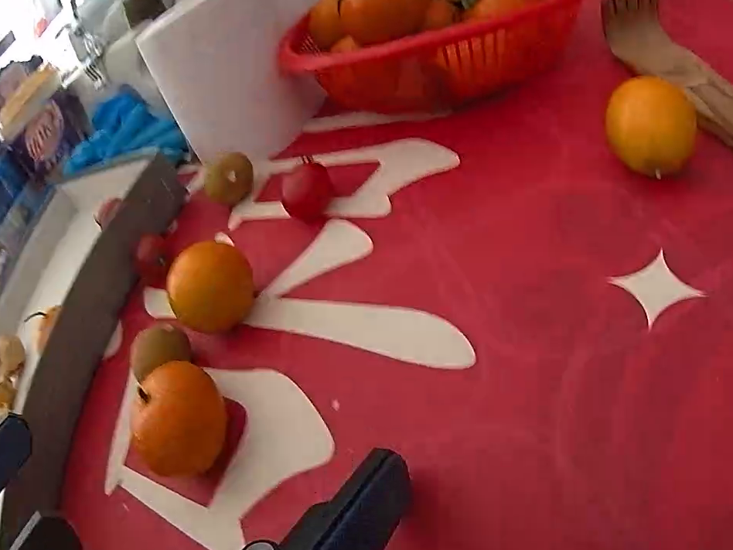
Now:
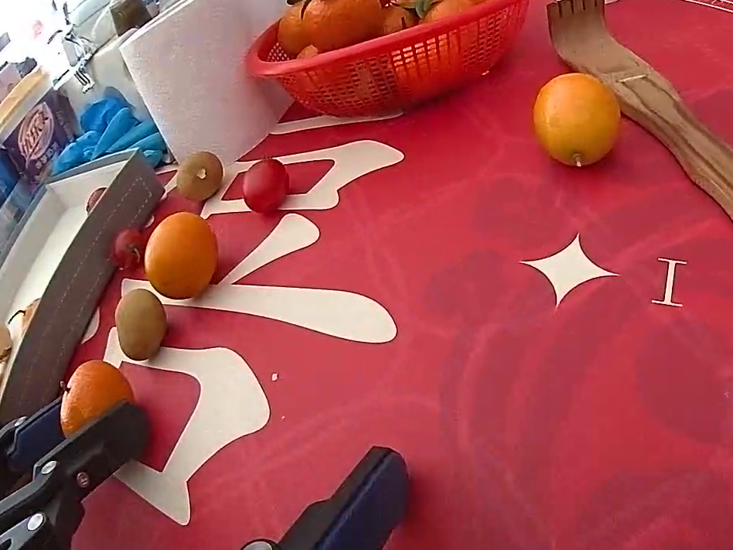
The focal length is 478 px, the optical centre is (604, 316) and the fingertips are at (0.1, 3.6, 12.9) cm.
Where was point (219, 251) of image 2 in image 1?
[256, 260]
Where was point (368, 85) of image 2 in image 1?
[412, 81]
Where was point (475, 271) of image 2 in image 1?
[555, 289]
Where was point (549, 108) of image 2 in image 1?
[625, 115]
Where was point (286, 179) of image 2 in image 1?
[328, 182]
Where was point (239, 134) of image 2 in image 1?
[270, 131]
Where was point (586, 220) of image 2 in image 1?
[668, 235]
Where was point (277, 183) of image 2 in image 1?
[319, 187]
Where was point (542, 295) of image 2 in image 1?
[632, 316]
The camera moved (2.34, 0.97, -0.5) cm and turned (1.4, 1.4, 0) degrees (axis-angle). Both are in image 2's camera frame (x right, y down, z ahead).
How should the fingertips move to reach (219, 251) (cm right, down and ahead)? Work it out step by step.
Same point in image 1: (256, 260)
Lens distortion: too large to triangulate
Depth by eye ≈ 15.9 cm
Right of the camera ≈ -17.0 cm
Down from the camera ≈ -2.9 cm
Offset = (right, down, depth) - fingertips = (-17.0, -2.9, 15.9) - (0.1, 3.6, 12.9) = (-17.1, -6.5, 3.0) cm
If I closed now, would that point be between the fingertips? no
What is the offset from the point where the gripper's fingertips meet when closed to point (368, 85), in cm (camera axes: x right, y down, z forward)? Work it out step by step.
Same point in image 1: (412, 81)
Lens distortion: too large to triangulate
Depth by eye ≈ 17.6 cm
Right of the camera ≈ -10.5 cm
Down from the camera ≈ -10.3 cm
Offset = (right, down, depth) - fingertips = (-10.5, -10.3, 17.6) - (0.1, 3.6, 12.9) = (-10.6, -13.9, 4.7) cm
If I closed now, would that point be between the fingertips? no
